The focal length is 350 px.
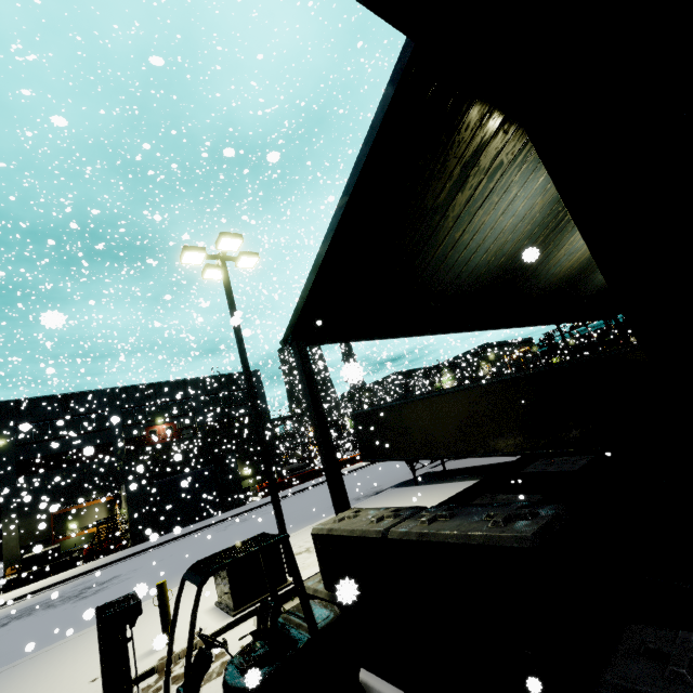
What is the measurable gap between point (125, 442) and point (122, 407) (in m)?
3.61

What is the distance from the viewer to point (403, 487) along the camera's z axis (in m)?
16.7

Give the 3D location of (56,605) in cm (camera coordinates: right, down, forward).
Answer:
(-1289, 1154, 1542)

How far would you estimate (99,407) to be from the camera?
3512cm

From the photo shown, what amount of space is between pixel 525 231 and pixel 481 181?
3032mm

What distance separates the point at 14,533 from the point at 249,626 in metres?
32.2

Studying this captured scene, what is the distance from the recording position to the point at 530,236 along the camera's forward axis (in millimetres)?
9500

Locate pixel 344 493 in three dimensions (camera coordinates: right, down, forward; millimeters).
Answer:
(-33, 2967, 7008)

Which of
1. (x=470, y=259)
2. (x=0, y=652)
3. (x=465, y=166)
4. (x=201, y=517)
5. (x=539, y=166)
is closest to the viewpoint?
(x=465, y=166)

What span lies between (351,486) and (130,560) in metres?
14.7

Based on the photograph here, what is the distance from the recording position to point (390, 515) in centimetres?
488

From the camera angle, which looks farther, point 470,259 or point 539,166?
point 470,259

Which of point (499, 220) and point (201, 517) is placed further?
point (201, 517)

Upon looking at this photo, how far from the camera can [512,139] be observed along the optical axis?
21.4 feet

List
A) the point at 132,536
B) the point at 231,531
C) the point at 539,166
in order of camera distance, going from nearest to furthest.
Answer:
the point at 539,166 → the point at 231,531 → the point at 132,536

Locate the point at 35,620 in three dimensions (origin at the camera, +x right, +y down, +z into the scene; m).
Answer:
(-12.49, 11.01, 13.90)

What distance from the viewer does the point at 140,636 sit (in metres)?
8.20

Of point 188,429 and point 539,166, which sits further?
point 188,429

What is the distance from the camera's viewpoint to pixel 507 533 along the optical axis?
124 inches

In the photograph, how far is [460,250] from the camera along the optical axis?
8.38 m

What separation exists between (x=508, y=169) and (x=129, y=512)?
32753 millimetres

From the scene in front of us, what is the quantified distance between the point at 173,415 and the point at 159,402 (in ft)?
8.85

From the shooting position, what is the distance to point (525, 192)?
7934 millimetres
